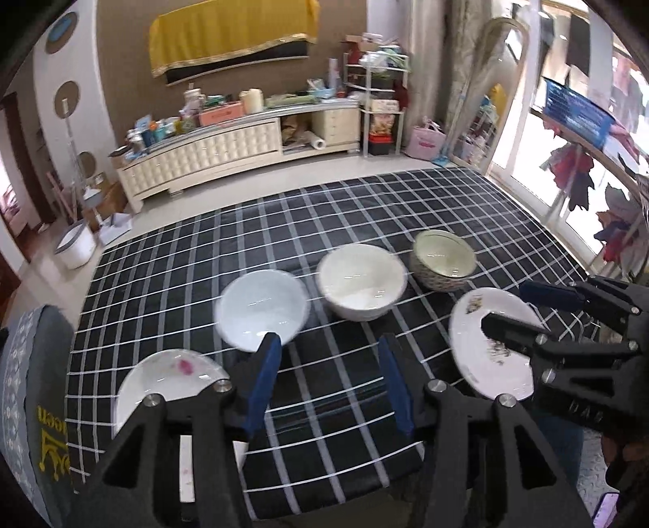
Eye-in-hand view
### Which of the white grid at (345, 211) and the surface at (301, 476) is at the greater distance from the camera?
The white grid at (345, 211).

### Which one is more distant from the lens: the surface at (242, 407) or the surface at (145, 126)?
The surface at (145, 126).

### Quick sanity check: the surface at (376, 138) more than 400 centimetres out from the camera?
No.

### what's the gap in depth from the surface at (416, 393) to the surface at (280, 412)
18.1 centimetres.

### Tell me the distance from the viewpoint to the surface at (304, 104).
139.0 centimetres.

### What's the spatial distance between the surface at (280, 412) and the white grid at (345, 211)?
39.8 centimetres.

